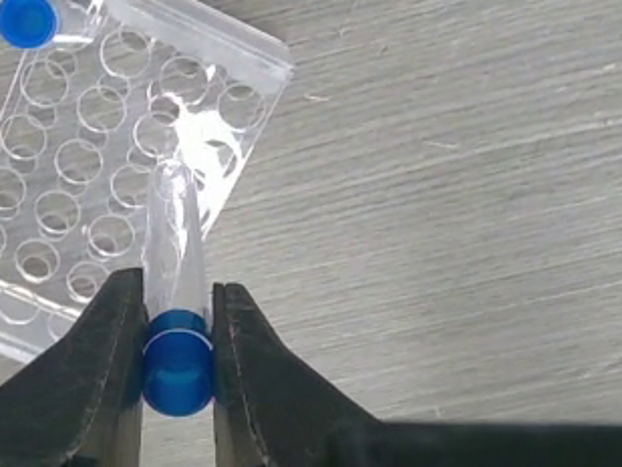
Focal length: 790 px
Say the depth of point (383, 202). Roughly is fine. Don't use digits. eleven inches
how far is it point (596, 286) to point (278, 162)
Roughly is fine. Don't use digits. five inches
Estimate how far from the lens point (598, 71) is. Roughly is fine. Don't use digits. eleven inches
Tell me whether point (435, 266) is closer to the camera than point (317, 425). no
